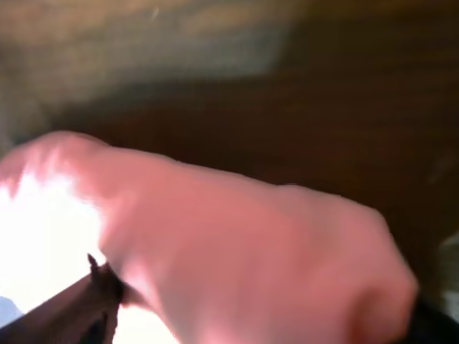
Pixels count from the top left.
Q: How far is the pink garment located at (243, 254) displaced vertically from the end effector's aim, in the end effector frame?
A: Up 0.026 m
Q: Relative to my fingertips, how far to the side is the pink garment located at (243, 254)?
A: Right 0.001 m
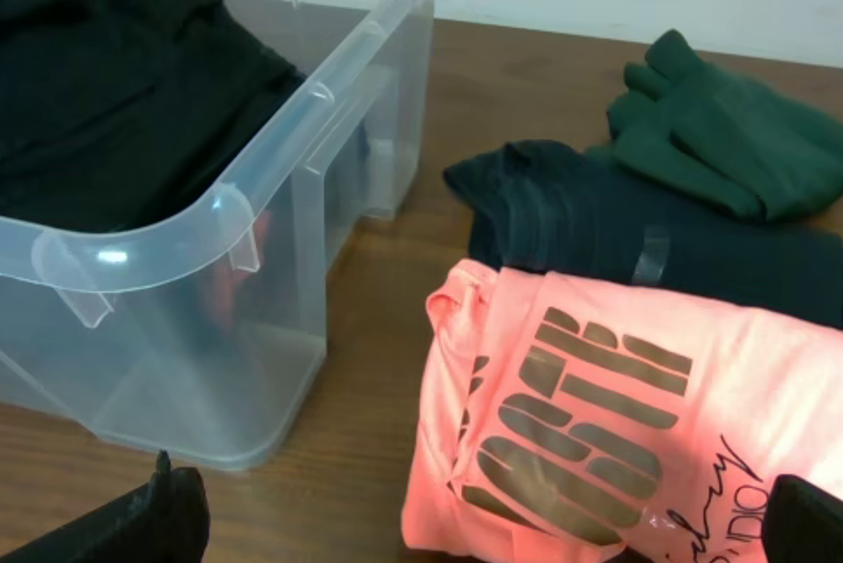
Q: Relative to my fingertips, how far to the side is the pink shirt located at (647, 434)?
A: Right 0.058 m
